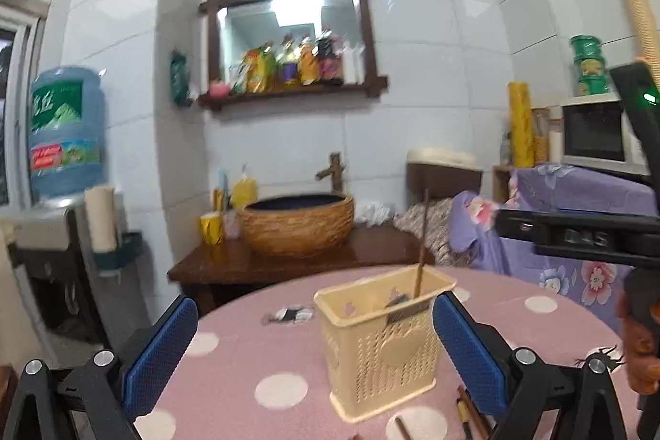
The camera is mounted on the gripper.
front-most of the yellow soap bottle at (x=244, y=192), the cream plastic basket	the cream plastic basket
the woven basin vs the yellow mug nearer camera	the woven basin
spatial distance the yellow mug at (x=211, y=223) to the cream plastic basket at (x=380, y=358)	36.0 inches
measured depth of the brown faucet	43.4 inches
